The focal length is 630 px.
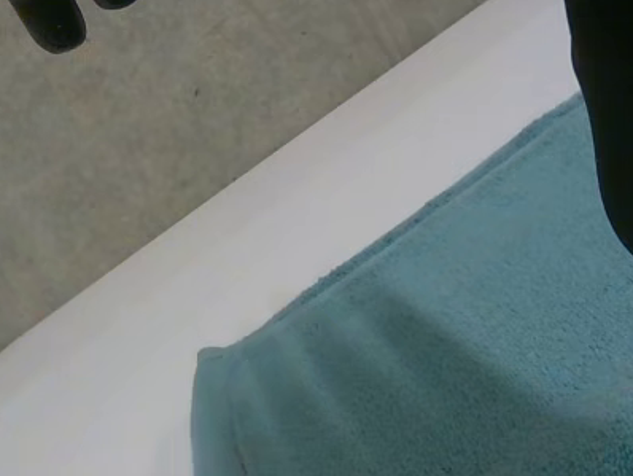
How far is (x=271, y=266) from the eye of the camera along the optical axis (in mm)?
421

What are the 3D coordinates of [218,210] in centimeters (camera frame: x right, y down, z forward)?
(-9.6, -2.7, 61.1)

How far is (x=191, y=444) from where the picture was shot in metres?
0.301

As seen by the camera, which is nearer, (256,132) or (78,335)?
(78,335)

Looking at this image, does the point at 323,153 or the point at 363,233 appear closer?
the point at 363,233

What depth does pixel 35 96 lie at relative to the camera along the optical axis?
23.40 inches

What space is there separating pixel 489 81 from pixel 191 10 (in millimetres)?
318

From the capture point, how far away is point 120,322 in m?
0.503

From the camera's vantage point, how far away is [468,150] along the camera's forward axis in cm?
39.1

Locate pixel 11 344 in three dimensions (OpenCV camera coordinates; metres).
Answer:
(-0.314, 0.109, 0.642)

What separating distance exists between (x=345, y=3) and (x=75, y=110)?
0.305 meters

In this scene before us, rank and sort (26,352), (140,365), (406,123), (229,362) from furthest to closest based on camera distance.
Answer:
(26,352) > (406,123) > (140,365) > (229,362)

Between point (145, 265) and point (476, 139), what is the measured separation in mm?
348

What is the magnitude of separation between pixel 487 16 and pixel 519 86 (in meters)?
0.249

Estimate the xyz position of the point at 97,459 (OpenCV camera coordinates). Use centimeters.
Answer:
(-11.8, 11.9, 34.2)

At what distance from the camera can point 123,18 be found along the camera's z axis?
599mm

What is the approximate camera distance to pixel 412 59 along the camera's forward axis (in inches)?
26.38

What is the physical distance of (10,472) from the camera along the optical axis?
0.394 metres

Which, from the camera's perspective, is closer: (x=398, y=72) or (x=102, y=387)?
(x=102, y=387)

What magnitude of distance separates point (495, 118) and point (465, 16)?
343mm

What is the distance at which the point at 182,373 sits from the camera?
36.9 centimetres

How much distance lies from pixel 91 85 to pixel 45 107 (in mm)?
50

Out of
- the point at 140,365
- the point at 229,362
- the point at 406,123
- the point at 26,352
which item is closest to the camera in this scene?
the point at 229,362
